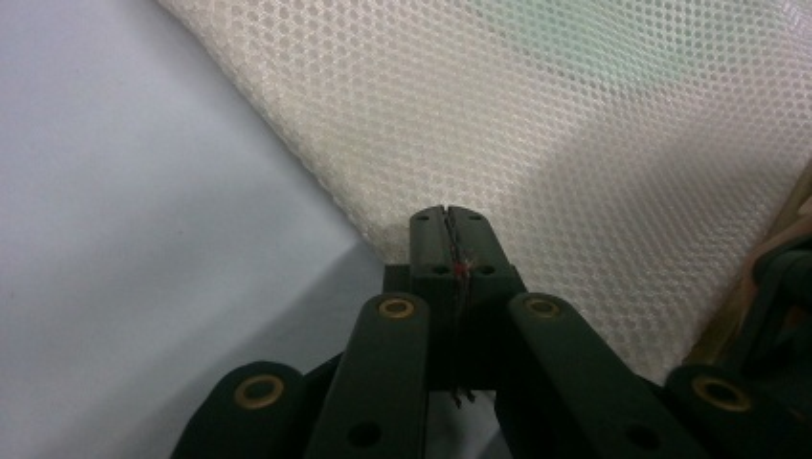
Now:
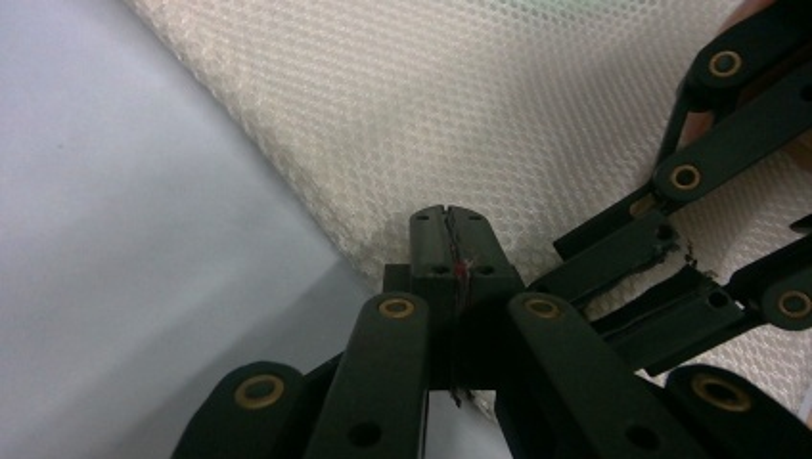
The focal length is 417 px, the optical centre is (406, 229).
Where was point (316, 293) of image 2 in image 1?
hidden
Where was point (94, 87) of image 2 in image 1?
[208, 169]
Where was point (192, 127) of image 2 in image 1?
[296, 207]
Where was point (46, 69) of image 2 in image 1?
[167, 153]
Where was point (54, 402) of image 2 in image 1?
out of view
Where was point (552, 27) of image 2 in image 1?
[625, 103]
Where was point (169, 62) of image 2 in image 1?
[274, 143]
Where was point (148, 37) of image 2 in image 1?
[255, 119]
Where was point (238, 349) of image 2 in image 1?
hidden
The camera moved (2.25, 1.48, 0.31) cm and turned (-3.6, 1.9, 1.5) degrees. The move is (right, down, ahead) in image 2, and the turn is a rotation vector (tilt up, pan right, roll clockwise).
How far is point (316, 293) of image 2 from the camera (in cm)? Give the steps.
Match in image 1: hidden, so can't triangulate
Estimated depth ≈ 10.5 cm
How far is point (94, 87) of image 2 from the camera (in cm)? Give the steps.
Match in image 1: (208, 169)
Lens distortion: small
Corrected for the turn = (208, 169) rotated by (3.6, -1.9, -1.5) degrees = (187, 146)
Disparity in x = 187 − 94 = 93 px
Pixels from centre = 187 − 406 = -219 px
Depth = (focal length × move right − pixels from centre × move ahead) ÷ disparity = (417 × 2.25 − (-219) × 0.31) ÷ 93 = (938.25 − (-67.89)) ÷ 93 = 1006.14 ÷ 93 = 10.8 cm
